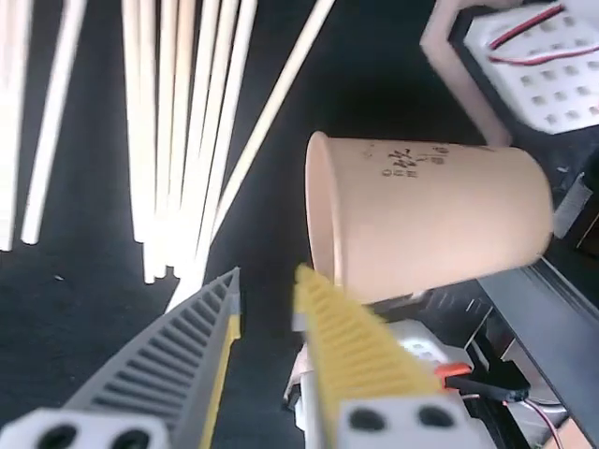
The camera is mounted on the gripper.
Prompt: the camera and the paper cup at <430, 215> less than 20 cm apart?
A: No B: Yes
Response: B: Yes

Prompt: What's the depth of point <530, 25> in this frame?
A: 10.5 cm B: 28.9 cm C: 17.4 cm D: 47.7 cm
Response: C: 17.4 cm

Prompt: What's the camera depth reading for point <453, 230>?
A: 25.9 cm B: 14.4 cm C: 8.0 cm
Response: B: 14.4 cm

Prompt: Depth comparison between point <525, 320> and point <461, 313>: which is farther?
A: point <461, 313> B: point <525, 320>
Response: A: point <461, 313>

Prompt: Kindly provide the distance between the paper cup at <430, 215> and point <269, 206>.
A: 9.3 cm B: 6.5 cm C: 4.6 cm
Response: A: 9.3 cm

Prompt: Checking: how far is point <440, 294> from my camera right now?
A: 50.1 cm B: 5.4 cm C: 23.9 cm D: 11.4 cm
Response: C: 23.9 cm

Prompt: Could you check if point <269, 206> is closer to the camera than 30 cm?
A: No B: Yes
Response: B: Yes

